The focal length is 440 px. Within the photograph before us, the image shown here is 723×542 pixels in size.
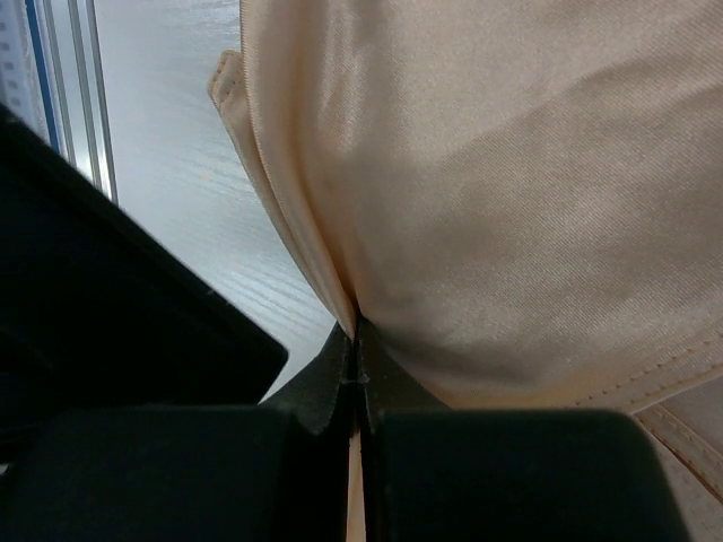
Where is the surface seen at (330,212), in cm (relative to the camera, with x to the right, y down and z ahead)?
(-0.9, -1.8, 13.7)

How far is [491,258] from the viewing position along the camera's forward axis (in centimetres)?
11.8

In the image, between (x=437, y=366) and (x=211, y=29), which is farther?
(x=211, y=29)

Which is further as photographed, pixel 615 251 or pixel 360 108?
pixel 360 108

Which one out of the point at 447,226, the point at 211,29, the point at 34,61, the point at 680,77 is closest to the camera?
the point at 680,77

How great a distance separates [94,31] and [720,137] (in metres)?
0.25

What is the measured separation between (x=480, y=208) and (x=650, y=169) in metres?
0.04

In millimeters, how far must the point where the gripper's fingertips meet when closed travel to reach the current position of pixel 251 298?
59

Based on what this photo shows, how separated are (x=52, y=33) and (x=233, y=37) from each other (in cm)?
14.6

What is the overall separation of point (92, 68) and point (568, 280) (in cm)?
23.9

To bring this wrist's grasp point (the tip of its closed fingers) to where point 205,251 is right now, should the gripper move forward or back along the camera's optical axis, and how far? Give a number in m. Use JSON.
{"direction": "forward", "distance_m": 0.051}

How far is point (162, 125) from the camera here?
197mm

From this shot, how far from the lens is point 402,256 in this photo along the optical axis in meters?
0.13

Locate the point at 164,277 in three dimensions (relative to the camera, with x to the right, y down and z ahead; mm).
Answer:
(-30, 1, 68)

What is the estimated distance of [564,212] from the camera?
0.352 feet

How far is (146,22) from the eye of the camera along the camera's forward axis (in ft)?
0.61

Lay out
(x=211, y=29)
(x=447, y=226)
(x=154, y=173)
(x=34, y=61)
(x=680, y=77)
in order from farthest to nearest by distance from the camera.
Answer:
(x=34, y=61) → (x=154, y=173) → (x=211, y=29) → (x=447, y=226) → (x=680, y=77)

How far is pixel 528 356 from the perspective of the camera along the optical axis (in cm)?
12.0

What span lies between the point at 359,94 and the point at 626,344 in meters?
0.10

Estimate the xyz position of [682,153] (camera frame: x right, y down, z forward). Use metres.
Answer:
(0.070, -0.026, 0.094)

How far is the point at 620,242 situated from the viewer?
0.10 metres

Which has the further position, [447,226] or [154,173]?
[154,173]

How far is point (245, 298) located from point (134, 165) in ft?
0.32

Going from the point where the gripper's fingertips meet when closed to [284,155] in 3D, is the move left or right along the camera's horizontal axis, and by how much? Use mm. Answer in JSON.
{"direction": "left", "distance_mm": 21}

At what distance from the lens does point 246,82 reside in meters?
0.13

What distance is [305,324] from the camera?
16.9cm

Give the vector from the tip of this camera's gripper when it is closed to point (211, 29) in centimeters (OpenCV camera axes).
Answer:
(-5.3, -11.0, 1.2)
